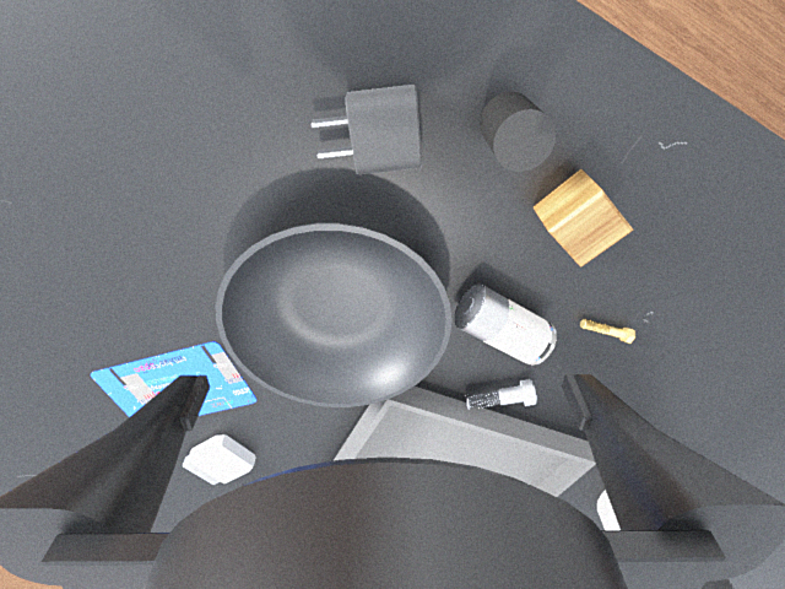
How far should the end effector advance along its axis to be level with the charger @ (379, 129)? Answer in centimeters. 9.4 centimeters or so.
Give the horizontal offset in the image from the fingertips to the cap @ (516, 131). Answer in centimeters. Maybe 4.9 centimeters to the right.
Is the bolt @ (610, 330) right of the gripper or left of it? Hmm, right.
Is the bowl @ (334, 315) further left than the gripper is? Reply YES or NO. YES
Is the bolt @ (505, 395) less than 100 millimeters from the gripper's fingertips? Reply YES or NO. NO
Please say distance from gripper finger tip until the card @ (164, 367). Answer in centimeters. Estimated at 20.1 centimeters.
